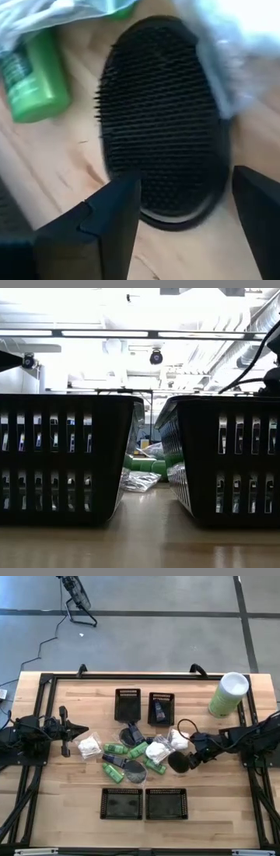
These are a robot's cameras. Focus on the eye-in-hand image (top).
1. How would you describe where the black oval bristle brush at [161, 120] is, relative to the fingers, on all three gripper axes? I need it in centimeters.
1.3 cm left, then 1.7 cm up, then 1.8 cm forward
